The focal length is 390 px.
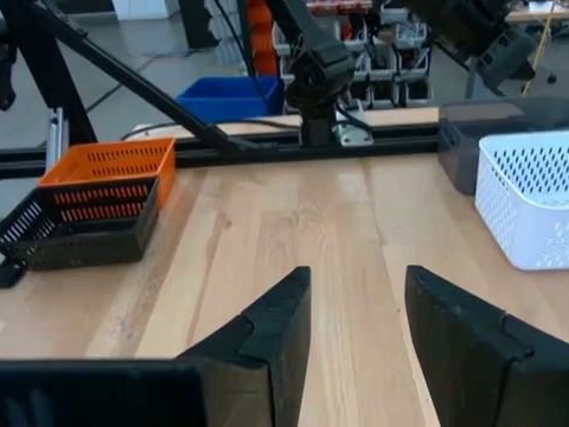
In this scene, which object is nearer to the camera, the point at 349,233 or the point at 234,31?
the point at 349,233

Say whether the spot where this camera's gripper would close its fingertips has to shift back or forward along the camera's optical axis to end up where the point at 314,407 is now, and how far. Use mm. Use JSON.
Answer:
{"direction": "forward", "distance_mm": 174}

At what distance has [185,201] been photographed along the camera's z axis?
53.9cm

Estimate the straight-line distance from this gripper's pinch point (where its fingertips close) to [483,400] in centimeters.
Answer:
5.0

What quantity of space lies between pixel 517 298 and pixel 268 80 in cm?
214.2

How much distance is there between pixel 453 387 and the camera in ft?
0.237

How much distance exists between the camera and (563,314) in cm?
31.6

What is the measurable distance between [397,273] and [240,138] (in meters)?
0.368

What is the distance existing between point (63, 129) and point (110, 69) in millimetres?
115

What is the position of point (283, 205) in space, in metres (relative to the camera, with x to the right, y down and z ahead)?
(0.001, -0.010, 0.504)

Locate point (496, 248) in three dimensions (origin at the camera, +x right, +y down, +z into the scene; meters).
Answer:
(0.231, 0.038, 0.394)

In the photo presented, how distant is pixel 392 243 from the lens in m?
0.419

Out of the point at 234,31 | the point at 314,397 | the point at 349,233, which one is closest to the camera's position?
the point at 314,397

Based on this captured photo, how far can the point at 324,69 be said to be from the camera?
508mm

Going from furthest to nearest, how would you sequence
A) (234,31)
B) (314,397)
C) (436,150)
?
(234,31) > (436,150) > (314,397)

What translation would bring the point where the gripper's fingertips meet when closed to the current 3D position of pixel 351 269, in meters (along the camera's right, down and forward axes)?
(0.050, 0.040, 0.287)

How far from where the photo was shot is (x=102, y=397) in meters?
0.037

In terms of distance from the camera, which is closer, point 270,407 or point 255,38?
point 270,407

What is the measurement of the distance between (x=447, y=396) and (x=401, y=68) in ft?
7.294

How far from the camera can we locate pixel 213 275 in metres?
0.412

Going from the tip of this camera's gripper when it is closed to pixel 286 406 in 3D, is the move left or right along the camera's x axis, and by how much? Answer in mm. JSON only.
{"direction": "left", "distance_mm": 20}

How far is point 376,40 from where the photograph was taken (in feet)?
6.598

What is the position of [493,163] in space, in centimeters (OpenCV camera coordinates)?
(22.0, -5.3, 38.0)

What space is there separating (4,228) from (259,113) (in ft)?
5.752

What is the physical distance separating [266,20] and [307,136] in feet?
6.419

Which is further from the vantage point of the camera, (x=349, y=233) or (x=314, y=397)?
(x=349, y=233)

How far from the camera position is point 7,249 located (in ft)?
1.384
